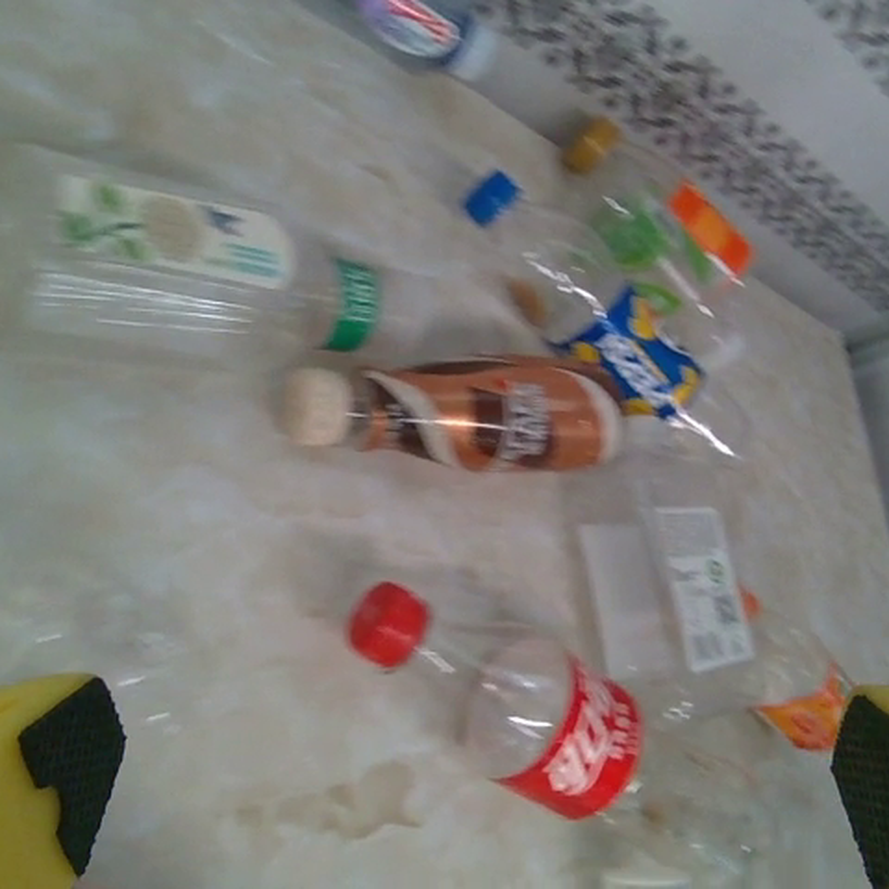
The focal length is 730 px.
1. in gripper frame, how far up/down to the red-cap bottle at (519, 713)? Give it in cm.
down 15.0
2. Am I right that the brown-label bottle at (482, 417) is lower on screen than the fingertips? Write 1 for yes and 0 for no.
0
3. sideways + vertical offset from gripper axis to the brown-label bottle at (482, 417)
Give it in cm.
right 0.3, down 5.6
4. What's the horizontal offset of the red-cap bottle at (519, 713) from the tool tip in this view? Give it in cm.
right 1.8
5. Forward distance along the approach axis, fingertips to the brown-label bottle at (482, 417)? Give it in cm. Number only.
22.7
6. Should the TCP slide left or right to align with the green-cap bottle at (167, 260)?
left
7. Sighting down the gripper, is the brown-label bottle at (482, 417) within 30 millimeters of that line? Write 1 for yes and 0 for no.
0
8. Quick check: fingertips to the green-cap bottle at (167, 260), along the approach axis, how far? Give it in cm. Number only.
17.0
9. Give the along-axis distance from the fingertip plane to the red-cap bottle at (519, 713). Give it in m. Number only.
0.145
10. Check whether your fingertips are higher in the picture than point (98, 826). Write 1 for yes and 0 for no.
1
